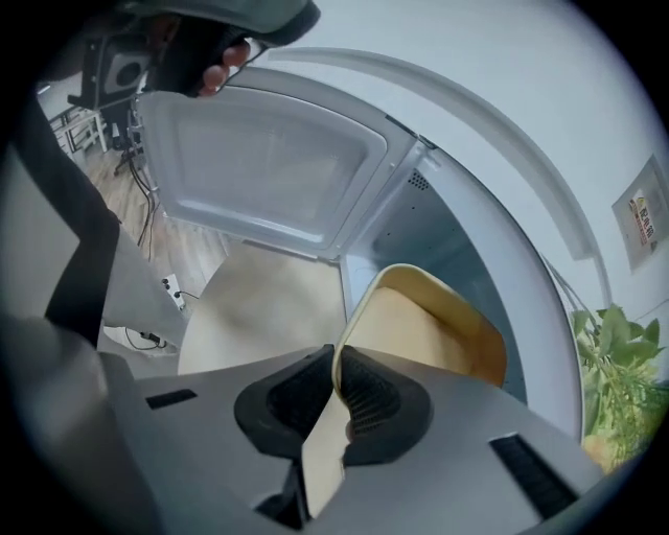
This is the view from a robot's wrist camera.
[request] What's the z-distance of pixel column 310, row 139 from the camera? I need it in centimeters. Round it. Just the number.
[reply] 14
[request] In this image, is pixel column 278, row 325 over 10 centimeters away from the camera? Reply YES or NO.
[reply] YES.
[request] how far away is pixel column 248, row 328 from the camera in this shot
I need it in centimeters. Round it. Just the number.
[reply] 20
[request] Between pixel column 310, row 139 and pixel column 210, row 145, how far is it? I need it in centimeters. Round it. Just the number.
[reply] 13
[request] What's the camera's distance to pixel column 249, row 346? I need it in centimeters. Round it. Just the number.
[reply] 19
[request] So how far away from us is pixel column 259, row 183 in this picture? I need it in centimeters. Round it. Just the number.
[reply] 18
